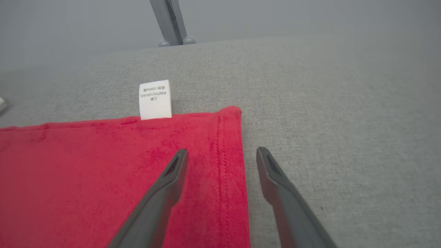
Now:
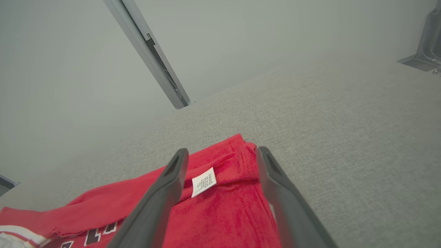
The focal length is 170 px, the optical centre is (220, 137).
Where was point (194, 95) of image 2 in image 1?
[196, 31]
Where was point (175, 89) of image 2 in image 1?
[173, 12]
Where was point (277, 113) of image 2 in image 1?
[322, 125]
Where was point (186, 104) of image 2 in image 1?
[180, 38]
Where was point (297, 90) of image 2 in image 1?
[361, 91]
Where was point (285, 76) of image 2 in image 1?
[342, 54]
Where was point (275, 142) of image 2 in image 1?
[307, 189]
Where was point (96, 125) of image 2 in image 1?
[57, 32]
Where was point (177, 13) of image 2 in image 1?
out of view
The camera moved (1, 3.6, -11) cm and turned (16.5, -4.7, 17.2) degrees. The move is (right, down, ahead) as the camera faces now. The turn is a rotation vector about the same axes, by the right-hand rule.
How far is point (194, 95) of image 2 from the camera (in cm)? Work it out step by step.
In image 1: (196, 31)
Lens distortion: small
Corrected for the turn = (196, 31) rotated by (-16.5, 4.7, -17.2) degrees = (192, 98)
Shift in y = 98 − 95 = 3 px, too small to triangulate
Depth by eye ≈ 65.6 cm
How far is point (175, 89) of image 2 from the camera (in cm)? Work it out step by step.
In image 1: (173, 12)
Lens distortion: small
Corrected for the turn = (173, 12) rotated by (-16.5, 4.7, -17.2) degrees = (170, 91)
Shift in x = 170 − 175 = -5 px, too small to triangulate
Depth by eye ≈ 63.9 cm
